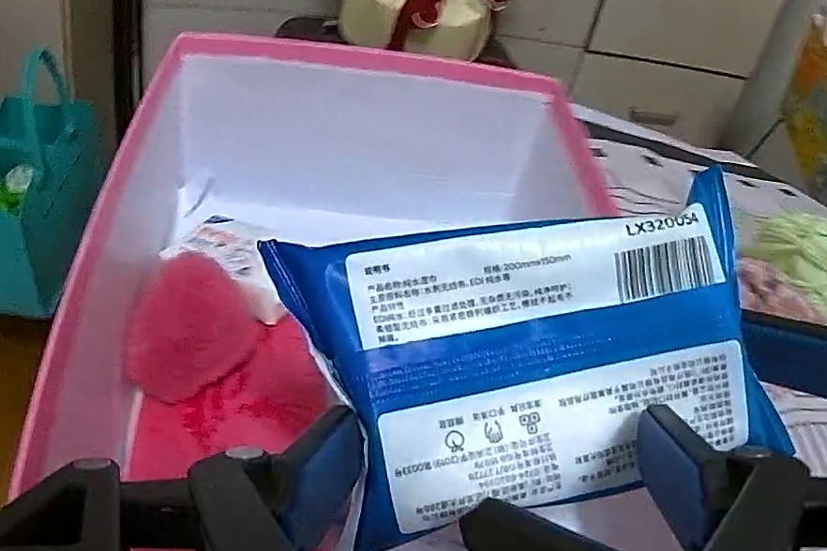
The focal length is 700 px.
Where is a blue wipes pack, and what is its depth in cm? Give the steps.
Location: (535, 353)
Edge pixels: (498, 223), (561, 506)
Size in pixels = sqrt((561 - 498)^2 + (506 - 223)^2) = 290 px
Real size ≈ 6.7 cm
Depth = focal length * real size / size in pixels = 700 * 6.7 / 290 = 16.2 cm
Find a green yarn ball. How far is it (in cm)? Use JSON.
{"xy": [807, 249], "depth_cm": 41.6}
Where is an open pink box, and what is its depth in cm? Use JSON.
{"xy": [338, 62], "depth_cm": 34.8}
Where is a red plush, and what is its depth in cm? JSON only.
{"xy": [198, 323], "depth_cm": 27.3}
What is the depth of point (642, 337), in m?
0.162
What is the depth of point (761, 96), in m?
1.249
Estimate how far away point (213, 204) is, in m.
0.388
